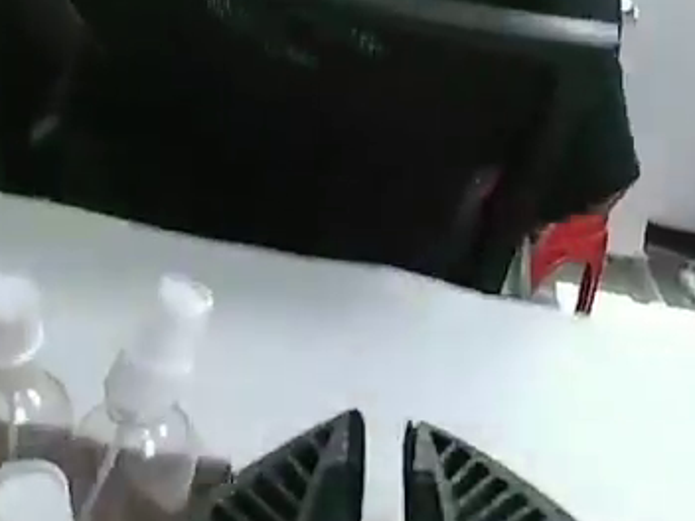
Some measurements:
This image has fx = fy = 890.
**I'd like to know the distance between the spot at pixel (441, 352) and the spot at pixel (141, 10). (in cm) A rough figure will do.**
29 centimetres

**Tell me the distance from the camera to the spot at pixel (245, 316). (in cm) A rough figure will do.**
53 centimetres

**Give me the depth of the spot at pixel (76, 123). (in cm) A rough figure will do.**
69 centimetres

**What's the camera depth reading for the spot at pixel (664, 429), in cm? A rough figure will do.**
50 centimetres

